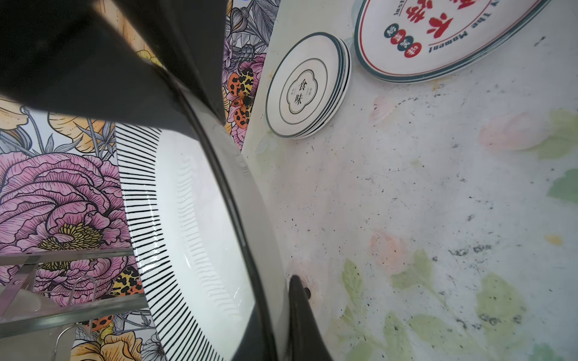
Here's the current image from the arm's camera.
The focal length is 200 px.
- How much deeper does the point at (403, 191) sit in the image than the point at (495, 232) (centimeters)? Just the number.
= 6.1
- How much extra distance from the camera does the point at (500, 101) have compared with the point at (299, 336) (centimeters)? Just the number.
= 13.3
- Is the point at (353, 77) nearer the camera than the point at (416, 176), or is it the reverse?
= point at (416, 176)
